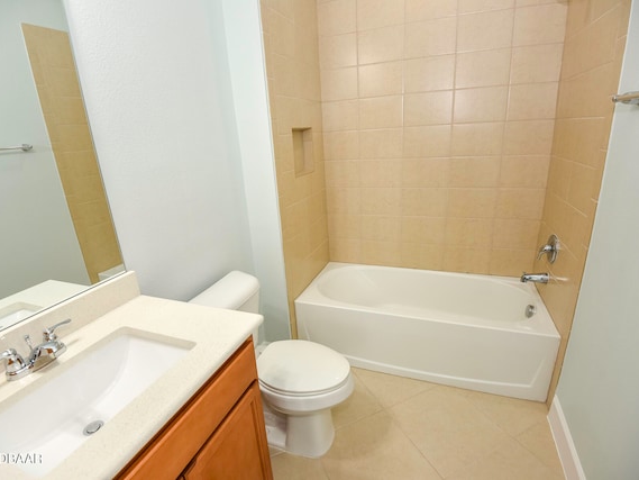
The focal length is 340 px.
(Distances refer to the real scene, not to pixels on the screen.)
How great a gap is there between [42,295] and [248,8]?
1463 mm

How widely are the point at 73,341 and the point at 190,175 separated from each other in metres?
0.79

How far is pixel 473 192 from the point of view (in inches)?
86.7

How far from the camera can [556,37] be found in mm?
1830

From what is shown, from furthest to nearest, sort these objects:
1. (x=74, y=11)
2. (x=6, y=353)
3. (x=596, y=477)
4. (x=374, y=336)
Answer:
(x=374, y=336), (x=596, y=477), (x=74, y=11), (x=6, y=353)

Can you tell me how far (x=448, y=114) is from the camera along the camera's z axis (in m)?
2.11

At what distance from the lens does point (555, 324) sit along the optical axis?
1734 millimetres

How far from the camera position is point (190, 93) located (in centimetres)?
144

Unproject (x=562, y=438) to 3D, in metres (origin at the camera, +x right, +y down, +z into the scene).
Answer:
(1.06, 0.87, 1.50)

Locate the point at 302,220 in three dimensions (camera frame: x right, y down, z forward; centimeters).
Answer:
(-11, -12, 212)

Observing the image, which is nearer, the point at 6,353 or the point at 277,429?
the point at 6,353

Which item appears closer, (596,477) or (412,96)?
(596,477)

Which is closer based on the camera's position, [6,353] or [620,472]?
[6,353]

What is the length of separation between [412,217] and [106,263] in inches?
74.3

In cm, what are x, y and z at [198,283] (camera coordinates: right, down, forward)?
(-57, 20, 155)

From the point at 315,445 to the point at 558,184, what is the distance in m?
1.81

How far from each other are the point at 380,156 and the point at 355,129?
9.9 inches

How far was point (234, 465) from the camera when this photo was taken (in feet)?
3.12

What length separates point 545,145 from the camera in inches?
77.8

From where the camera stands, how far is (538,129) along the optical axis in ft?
6.45

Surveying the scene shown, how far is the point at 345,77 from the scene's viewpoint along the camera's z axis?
88.1 inches

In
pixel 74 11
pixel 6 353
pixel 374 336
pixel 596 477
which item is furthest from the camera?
pixel 374 336

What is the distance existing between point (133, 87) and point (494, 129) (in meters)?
1.92
